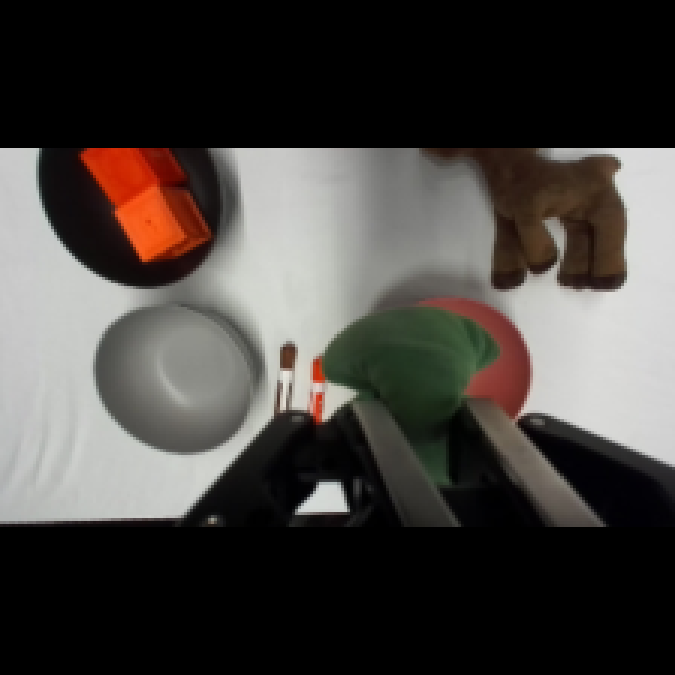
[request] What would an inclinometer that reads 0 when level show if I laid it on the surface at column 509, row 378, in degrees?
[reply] 58 deg.
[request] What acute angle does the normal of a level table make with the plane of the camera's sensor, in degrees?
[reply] 74 deg.
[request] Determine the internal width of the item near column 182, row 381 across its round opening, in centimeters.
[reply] 16.3 cm.
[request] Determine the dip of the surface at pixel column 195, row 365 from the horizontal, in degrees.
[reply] 1 deg.
